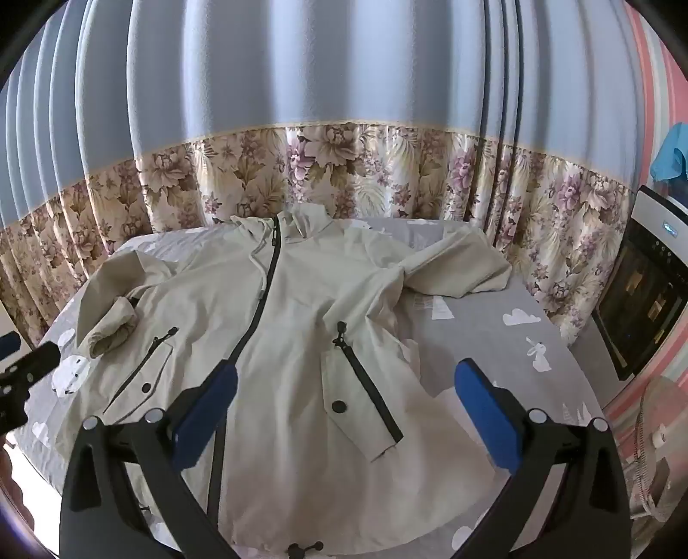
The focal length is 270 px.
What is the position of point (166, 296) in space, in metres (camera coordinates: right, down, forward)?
(-0.304, 0.024, 0.379)

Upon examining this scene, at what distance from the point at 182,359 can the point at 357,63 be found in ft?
2.351

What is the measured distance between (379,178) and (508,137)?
15.35 inches

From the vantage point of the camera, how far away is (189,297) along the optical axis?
15.04 inches

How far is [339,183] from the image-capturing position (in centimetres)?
70.8

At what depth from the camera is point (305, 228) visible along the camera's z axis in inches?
21.32

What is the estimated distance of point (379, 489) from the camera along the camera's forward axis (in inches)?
6.79

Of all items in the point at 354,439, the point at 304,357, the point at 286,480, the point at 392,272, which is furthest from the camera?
the point at 392,272

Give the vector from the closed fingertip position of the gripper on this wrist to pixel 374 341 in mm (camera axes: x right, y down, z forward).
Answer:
(27, 19, 118)

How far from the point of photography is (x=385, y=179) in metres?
0.644

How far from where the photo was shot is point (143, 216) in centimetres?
69.7

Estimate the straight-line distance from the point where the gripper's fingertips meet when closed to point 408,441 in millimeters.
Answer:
119

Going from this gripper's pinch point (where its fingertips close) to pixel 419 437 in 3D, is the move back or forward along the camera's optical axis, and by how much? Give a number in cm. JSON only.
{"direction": "forward", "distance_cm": 5.0}

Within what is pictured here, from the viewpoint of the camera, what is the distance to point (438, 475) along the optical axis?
0.148 meters

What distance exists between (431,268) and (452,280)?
1.81 inches

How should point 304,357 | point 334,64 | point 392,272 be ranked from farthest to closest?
point 334,64 → point 392,272 → point 304,357

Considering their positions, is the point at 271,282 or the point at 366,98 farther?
the point at 366,98

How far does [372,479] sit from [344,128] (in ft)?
2.366

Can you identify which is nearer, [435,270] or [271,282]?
[435,270]

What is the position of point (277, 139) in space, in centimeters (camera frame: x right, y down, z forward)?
(-18.6, -39.1, 63.5)

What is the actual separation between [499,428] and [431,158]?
29.91 inches

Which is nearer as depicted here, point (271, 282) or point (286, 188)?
point (271, 282)

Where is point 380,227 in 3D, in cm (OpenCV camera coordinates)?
(8.3, -13.0, 61.3)

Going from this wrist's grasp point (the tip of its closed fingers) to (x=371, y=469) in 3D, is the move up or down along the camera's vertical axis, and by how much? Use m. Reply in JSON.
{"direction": "down", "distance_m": 0.129}

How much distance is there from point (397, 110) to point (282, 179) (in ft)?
1.212

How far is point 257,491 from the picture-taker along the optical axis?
0.168 meters

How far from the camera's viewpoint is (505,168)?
0.590 meters
